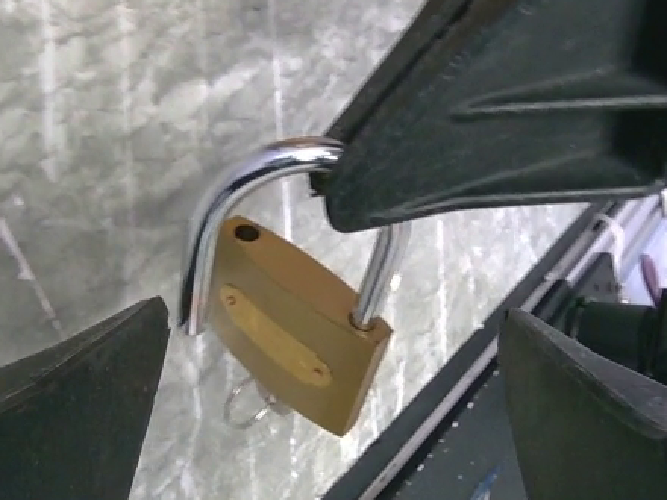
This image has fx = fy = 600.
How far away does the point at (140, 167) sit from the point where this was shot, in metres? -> 0.236 m
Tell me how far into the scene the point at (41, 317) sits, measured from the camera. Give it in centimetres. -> 21.1 cm
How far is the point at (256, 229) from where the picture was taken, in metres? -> 0.196 m
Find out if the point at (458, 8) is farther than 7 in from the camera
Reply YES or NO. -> NO
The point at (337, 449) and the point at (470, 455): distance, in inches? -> 5.1 in
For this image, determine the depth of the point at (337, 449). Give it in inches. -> 12.3 in
